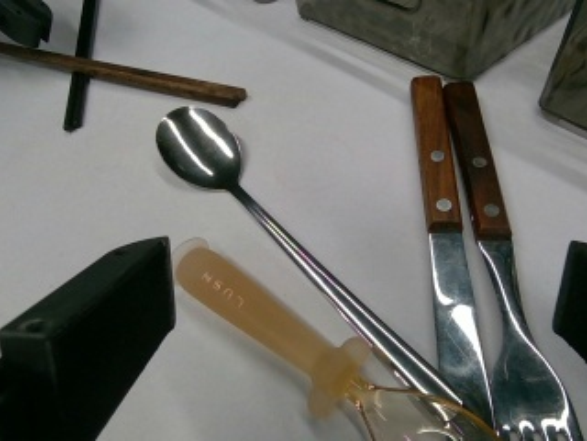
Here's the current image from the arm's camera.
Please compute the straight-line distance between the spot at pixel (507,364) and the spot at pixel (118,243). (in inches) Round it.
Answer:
Roughly 6 inches
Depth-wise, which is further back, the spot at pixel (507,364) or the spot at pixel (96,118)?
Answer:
The spot at pixel (96,118)
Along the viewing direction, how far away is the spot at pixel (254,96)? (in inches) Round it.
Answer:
Roughly 9 inches
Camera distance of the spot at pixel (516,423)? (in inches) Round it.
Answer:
Roughly 4 inches
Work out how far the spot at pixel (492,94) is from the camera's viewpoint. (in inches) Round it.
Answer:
Roughly 8 inches
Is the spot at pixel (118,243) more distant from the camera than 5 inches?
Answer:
Yes
